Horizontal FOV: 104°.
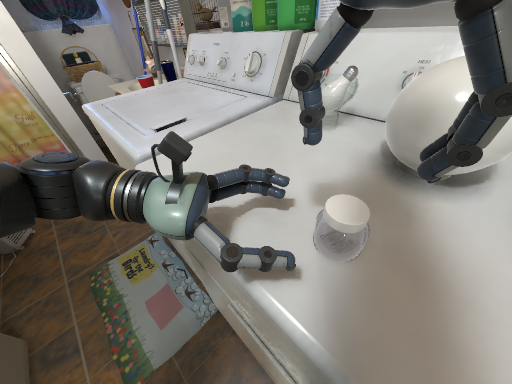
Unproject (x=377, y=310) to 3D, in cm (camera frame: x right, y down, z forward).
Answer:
(12.7, 12.4, 21.0)

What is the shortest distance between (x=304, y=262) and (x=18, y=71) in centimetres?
229.9

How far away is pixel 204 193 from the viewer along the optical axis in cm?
22.4

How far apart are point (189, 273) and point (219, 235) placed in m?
1.189

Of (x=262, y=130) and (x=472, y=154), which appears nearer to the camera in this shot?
(x=472, y=154)

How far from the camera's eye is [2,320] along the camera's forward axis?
3.649 ft

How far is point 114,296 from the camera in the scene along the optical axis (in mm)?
1158

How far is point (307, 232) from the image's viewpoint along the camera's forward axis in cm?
28.9

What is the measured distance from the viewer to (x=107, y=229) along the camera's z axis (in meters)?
1.553

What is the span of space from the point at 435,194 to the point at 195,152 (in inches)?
18.80

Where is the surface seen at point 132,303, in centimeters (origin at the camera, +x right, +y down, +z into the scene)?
(-69.0, 62.3, 112.1)

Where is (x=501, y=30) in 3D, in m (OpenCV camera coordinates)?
(0.113, -0.074, 0.092)

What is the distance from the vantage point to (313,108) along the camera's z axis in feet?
0.576

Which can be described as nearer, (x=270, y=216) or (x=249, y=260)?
(x=249, y=260)

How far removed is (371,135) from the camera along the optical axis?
482 millimetres

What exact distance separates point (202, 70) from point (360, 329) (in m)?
1.165

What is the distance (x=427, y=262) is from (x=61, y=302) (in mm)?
1710

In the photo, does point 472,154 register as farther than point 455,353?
No

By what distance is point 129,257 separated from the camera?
4.410 ft

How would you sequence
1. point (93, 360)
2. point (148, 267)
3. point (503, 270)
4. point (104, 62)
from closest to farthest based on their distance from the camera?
point (503, 270)
point (93, 360)
point (148, 267)
point (104, 62)

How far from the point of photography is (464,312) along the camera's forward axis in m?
0.202

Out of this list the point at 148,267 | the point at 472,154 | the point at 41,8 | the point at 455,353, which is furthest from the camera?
the point at 41,8

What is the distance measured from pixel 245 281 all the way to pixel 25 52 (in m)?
2.178
